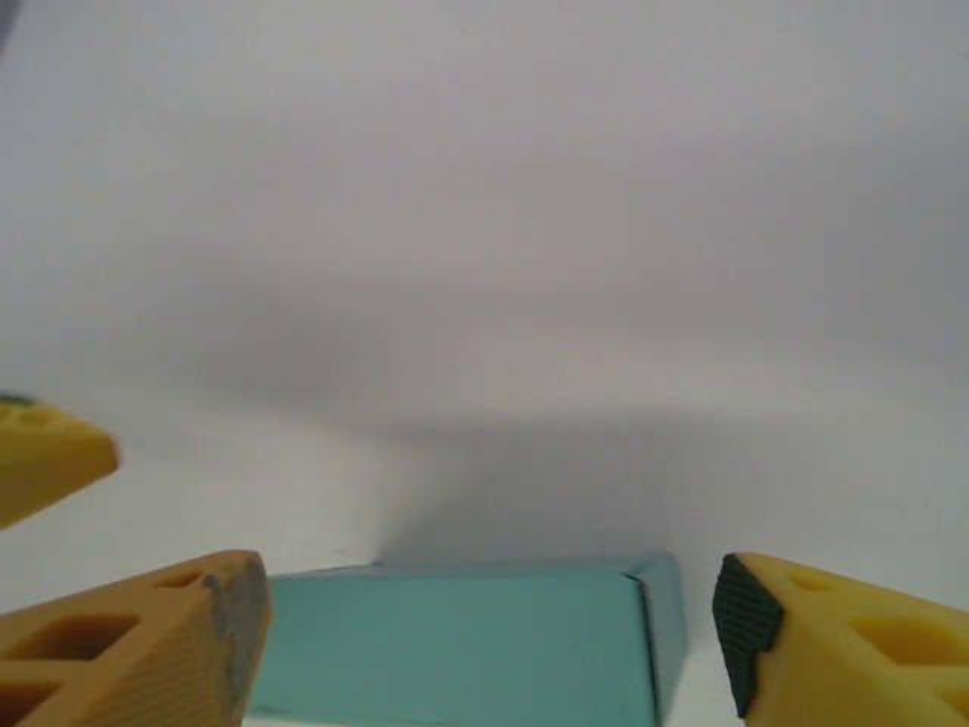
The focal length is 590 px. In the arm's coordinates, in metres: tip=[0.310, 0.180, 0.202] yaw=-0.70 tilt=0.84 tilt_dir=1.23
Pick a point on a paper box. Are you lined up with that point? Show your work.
Paper box: pixel (470, 636)
Spot straight below the gripper: (596, 572)
Offset right in the picture ≈ -0.038 m
Offset up in the picture ≈ -0.018 m
Picture right, in the arm's axes = (cos(yaw), sin(yaw)) = (cos(-0.70), sin(-0.70)) = (0.765, -0.644)
Picture up, in the arm's axes = (-sin(yaw), cos(yaw)) = (0.644, 0.765)
Move = offset right * picture right + offset up * picture up = -0.038 * (0.765, -0.644) + (-0.018) * (0.644, 0.765) = (-0.041, 0.011) m
Goal = tip + move = (0.310, 0.180) + (-0.041, 0.011) = (0.269, 0.191) m
Length of the move = sqrt((-0.041)^2 + 0.011^2) = 0.042 m
Lined up (within 0.02 m)? 0.042 >= 0.02, so no
